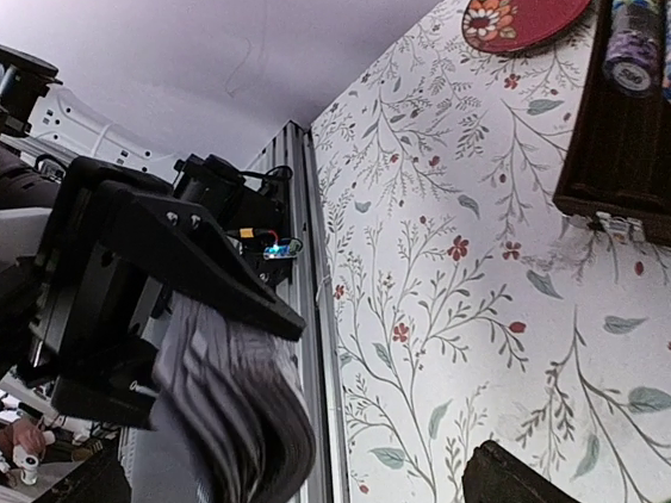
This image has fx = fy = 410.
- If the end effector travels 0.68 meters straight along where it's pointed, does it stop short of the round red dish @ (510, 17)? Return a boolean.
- False
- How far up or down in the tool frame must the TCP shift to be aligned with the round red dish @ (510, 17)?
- 0.178 meters up
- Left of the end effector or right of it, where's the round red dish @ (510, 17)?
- Right
